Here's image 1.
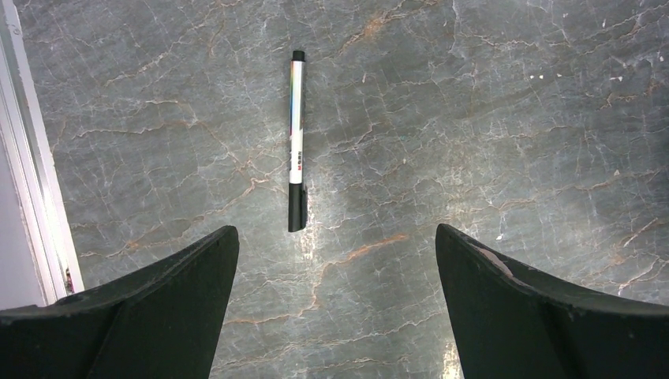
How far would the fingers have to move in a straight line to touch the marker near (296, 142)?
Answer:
It measures 5.2 inches.
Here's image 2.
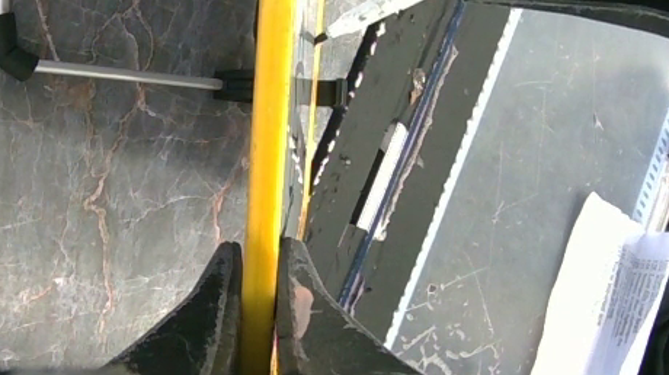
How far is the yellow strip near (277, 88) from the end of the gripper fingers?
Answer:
Something like 2.4 inches.
